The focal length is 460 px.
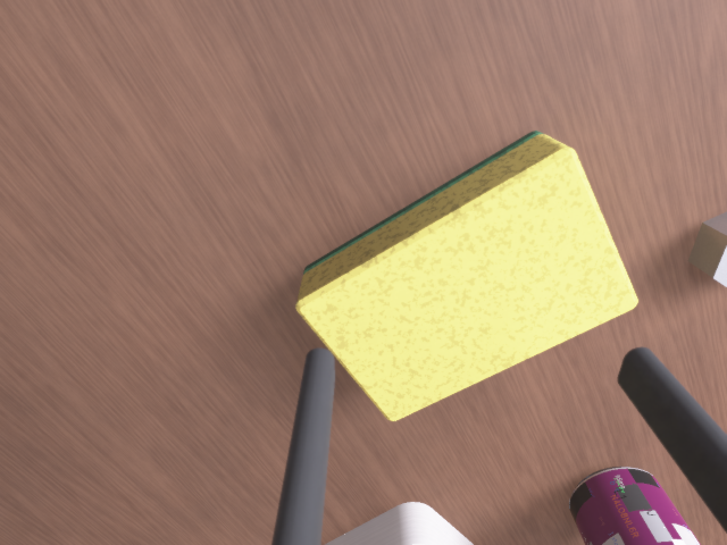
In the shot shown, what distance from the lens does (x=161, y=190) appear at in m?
0.19

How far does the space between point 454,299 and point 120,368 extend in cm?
17.1

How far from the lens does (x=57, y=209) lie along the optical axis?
19.3cm

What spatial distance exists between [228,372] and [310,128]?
0.13m

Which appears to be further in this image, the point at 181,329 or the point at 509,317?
the point at 181,329

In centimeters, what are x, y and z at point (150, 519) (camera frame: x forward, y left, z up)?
(28.6, 13.2, -15.4)

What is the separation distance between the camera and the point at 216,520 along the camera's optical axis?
287mm

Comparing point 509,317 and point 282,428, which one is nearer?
point 509,317

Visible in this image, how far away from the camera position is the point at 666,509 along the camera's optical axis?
0.792 feet

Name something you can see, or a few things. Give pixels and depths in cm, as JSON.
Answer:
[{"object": "sponge", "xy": [468, 278], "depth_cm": 17.2}]

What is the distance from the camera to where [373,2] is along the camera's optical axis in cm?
16.0

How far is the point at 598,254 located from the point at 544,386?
98mm

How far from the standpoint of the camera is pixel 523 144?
0.572 feet

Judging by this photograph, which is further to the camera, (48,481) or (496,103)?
(48,481)

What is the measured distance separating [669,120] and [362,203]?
0.12m

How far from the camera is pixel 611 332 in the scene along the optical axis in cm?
22.5

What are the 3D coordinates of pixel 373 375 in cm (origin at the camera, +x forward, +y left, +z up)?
(19.3, -0.4, -4.3)

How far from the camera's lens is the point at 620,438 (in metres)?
0.26
